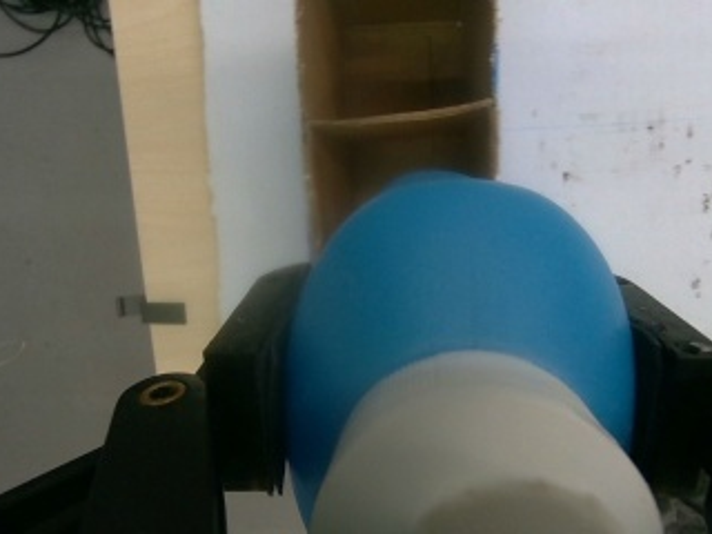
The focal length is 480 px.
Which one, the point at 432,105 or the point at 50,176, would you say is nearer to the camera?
the point at 432,105

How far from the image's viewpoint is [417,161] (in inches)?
15.72

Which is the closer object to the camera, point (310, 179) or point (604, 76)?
point (310, 179)

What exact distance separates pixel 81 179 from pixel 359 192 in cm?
98.6

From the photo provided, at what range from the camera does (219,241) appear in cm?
44.8

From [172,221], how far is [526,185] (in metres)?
0.319

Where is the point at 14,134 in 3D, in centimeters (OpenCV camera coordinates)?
(-78.4, -30.5, 116.3)

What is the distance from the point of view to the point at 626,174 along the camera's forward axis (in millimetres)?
383

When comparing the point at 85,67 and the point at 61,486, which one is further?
the point at 85,67

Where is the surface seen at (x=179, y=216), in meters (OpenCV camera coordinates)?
(-0.162, -0.046, 0.457)

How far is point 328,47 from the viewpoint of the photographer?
1.081 feet

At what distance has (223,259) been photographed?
45.0cm

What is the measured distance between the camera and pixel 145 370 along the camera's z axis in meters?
1.198

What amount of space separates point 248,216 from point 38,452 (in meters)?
1.222

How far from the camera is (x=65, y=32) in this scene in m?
1.115

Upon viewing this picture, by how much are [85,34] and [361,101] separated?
39.63 inches

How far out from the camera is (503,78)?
1.266 feet

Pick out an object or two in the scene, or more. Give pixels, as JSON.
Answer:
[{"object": "bottle", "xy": [463, 301]}]
